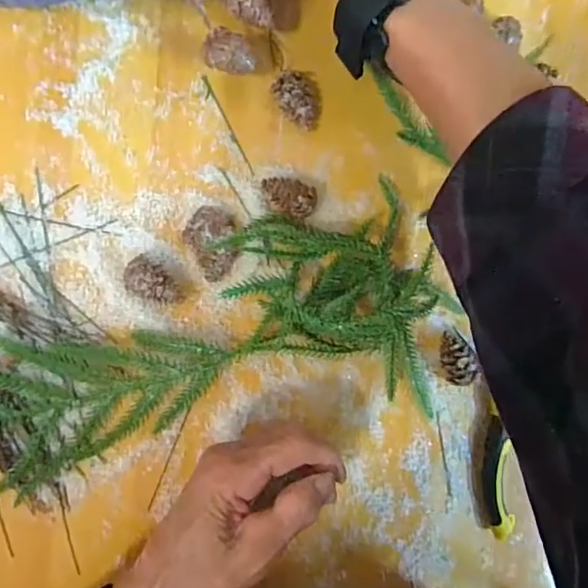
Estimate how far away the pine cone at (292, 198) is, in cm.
33.2
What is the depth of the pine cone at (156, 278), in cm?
31.9
